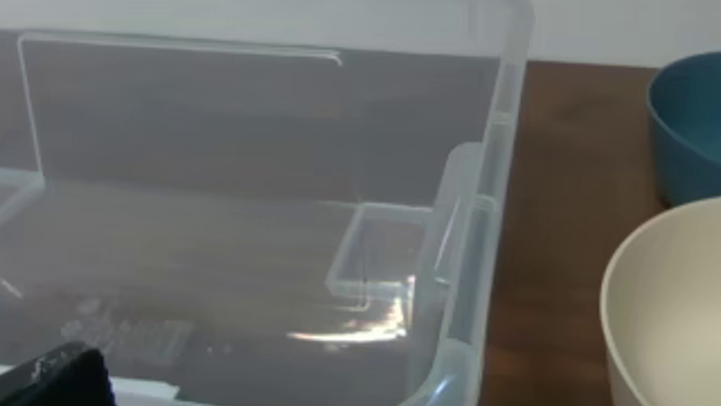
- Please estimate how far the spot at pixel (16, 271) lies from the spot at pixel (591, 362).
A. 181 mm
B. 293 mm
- B. 293 mm
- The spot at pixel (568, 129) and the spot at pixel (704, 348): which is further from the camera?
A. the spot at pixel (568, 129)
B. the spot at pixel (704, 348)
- A. the spot at pixel (568, 129)
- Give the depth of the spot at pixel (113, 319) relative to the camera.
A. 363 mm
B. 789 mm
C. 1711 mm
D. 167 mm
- A. 363 mm
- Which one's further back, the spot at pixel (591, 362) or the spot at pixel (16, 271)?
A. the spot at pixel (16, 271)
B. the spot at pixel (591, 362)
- A. the spot at pixel (16, 271)
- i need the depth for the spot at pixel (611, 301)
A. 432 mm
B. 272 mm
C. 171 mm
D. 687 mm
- B. 272 mm
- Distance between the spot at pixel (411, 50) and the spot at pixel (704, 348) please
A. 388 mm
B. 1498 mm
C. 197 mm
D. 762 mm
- C. 197 mm
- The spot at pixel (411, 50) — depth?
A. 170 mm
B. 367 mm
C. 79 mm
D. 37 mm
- B. 367 mm
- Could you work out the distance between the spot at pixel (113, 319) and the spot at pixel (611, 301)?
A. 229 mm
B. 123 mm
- A. 229 mm
